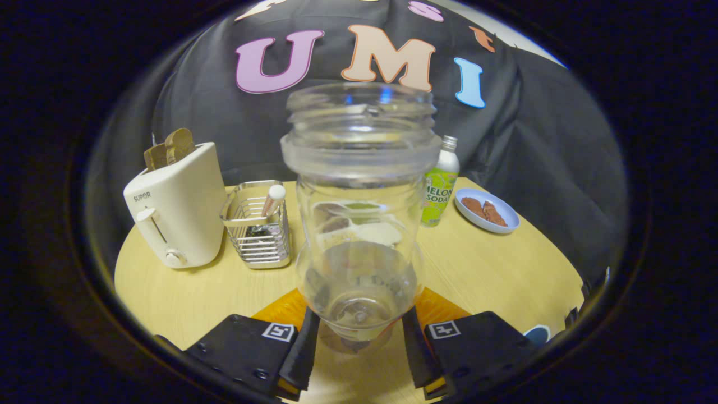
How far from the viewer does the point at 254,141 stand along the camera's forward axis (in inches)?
18.25

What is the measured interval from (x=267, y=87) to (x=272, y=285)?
0.580 metres

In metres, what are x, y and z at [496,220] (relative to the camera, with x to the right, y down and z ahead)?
(0.315, 0.031, 0.354)

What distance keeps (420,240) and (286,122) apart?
51.7cm

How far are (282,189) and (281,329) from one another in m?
0.109

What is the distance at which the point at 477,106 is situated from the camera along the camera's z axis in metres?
0.574

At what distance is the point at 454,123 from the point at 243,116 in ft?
2.510

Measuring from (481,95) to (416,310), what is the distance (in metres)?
0.943

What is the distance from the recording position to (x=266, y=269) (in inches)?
8.50

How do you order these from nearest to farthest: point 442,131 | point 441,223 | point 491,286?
point 491,286, point 441,223, point 442,131

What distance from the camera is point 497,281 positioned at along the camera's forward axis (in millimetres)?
216

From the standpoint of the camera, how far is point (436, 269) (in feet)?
0.811

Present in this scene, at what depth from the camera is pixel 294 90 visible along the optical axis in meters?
0.407

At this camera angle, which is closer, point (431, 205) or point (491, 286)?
point (491, 286)

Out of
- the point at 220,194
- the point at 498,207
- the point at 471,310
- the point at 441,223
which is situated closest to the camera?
the point at 471,310

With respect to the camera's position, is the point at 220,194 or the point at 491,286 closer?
the point at 491,286

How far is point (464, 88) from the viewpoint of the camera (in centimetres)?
51.8

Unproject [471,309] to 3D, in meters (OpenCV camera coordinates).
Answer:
(0.143, 0.153, 0.178)

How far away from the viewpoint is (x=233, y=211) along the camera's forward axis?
19.1cm

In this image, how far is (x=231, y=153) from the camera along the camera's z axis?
45.6cm

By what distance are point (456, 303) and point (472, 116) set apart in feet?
2.655

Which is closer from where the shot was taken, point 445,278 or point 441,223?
point 445,278

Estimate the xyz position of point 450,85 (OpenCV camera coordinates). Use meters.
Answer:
(0.345, -0.564, 0.504)
